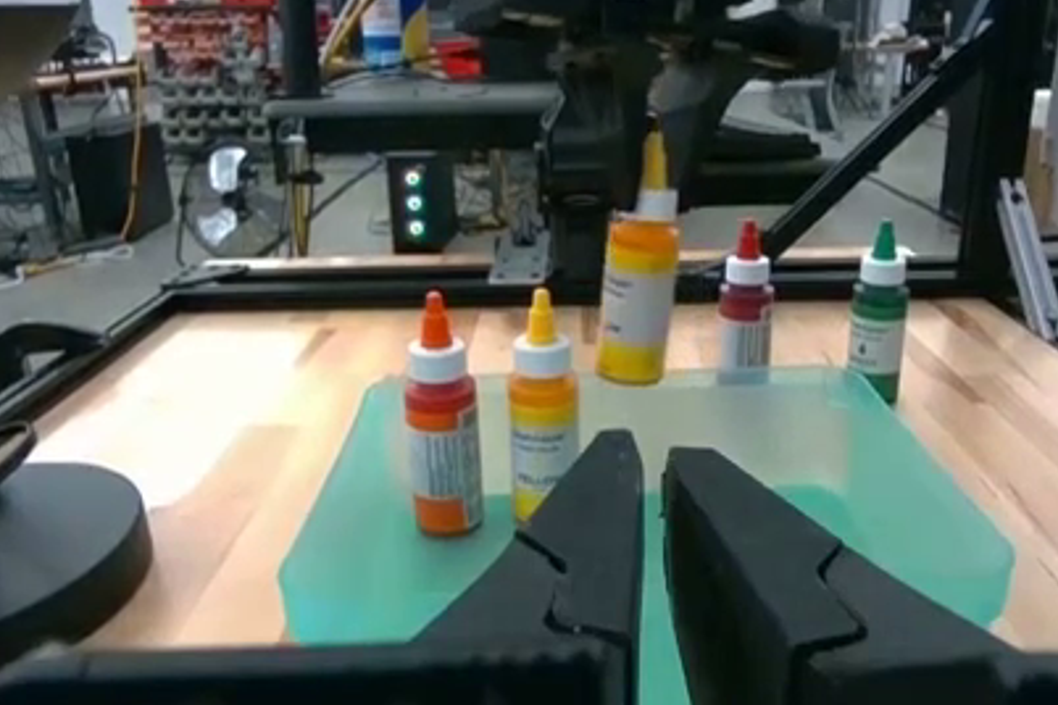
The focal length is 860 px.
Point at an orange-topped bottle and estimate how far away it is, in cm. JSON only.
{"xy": [443, 416], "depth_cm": 42.3}
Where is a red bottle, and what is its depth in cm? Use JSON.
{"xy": [746, 290], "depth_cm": 56.0}
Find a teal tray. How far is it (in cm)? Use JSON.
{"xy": [798, 422], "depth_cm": 50.1}
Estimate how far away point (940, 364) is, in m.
0.64
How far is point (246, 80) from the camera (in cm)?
398.4
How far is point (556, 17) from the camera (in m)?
0.40
